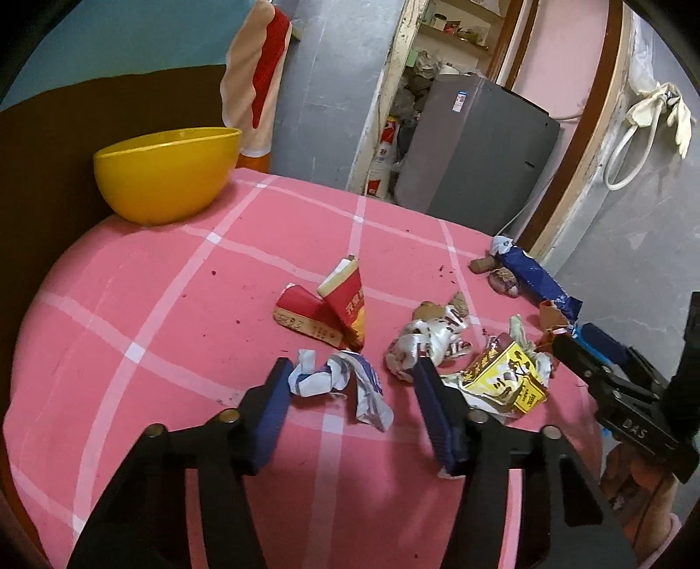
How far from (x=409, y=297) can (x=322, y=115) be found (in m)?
0.546

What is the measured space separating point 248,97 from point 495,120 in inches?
37.27

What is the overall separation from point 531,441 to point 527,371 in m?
0.091

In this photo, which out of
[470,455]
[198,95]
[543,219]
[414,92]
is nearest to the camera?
[470,455]

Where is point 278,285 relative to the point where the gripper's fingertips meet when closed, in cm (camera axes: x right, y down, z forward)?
(-4.7, -4.1, 3.8)

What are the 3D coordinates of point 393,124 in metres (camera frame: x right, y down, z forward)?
(0.239, -0.982, 1.308)

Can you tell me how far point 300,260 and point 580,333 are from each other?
27.2 cm

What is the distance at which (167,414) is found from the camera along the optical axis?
0.293ft

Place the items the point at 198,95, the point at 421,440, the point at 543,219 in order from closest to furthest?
1. the point at 421,440
2. the point at 198,95
3. the point at 543,219

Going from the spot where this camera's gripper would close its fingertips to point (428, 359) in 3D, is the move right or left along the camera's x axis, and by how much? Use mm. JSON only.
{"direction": "right", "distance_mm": 34}

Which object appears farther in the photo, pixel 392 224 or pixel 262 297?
pixel 392 224

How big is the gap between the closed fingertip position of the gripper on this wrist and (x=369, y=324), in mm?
43

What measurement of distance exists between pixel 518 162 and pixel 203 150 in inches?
48.30

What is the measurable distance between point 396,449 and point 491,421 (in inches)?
2.16

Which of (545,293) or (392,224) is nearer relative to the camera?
(545,293)

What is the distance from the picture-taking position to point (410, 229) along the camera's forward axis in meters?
0.283

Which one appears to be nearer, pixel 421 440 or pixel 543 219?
pixel 421 440

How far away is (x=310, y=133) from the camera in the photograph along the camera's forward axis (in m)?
0.557

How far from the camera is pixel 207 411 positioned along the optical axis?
9.8 cm

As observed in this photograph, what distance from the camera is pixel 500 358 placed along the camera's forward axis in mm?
142

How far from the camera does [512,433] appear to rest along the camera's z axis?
67mm

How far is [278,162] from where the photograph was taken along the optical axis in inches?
23.77

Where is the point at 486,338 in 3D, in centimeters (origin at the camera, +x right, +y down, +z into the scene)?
(10.4, 3.4, 18.7)

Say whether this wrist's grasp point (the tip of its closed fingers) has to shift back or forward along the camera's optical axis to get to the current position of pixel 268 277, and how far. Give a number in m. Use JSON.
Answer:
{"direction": "forward", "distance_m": 0.039}

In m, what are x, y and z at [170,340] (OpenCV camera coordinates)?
(-0.093, 0.023, 0.114)

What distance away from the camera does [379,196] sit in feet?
5.124

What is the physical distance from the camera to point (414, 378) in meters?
0.115
